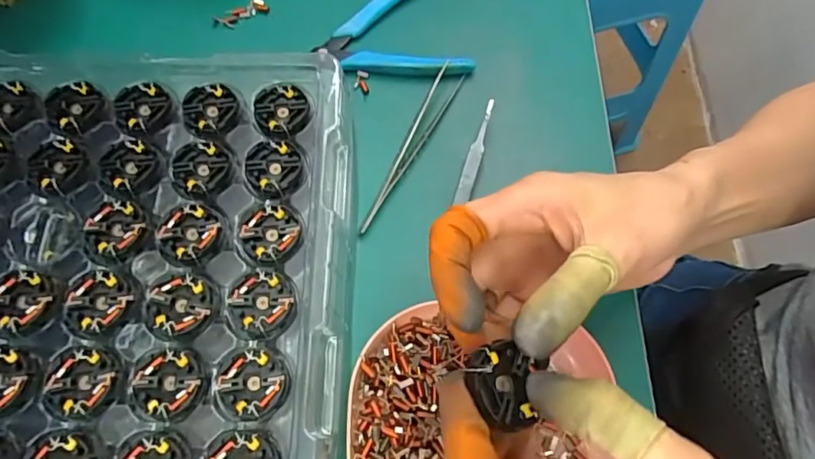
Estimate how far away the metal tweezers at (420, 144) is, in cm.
35.0
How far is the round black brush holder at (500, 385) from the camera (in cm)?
19.7
